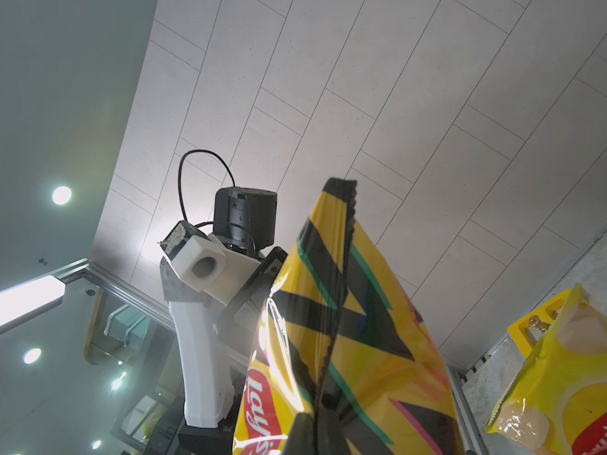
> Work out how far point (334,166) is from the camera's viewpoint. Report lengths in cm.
63.4 centimetres
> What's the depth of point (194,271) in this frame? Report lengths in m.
0.265 metres
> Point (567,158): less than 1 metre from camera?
yes
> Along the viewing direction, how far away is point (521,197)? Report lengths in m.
0.562 metres
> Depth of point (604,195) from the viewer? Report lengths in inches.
20.8 inches
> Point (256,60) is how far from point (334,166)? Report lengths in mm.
249 millimetres
